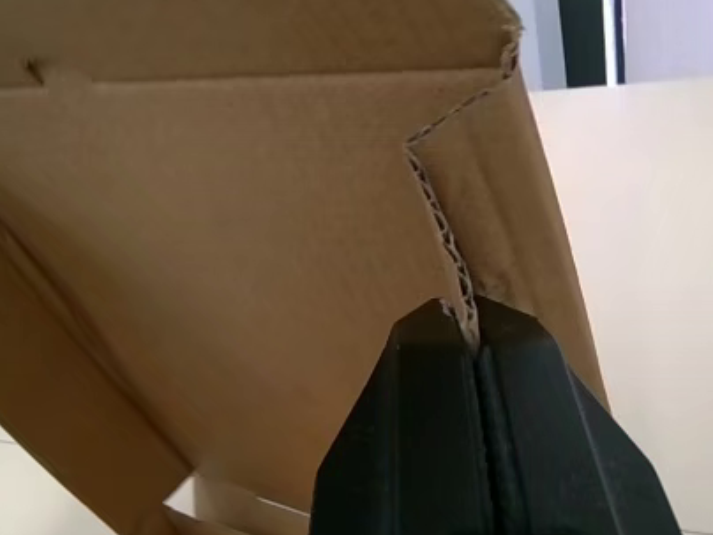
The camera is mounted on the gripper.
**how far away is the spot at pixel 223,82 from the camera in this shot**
10.8 centimetres

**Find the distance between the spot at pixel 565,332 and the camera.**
9.5 centimetres

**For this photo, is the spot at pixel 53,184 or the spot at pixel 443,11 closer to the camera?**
the spot at pixel 443,11

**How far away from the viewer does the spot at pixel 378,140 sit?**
9.7 centimetres

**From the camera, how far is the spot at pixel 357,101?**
9.4 centimetres

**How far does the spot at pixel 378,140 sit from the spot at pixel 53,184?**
11.1 centimetres

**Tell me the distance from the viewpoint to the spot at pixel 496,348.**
7.5 centimetres

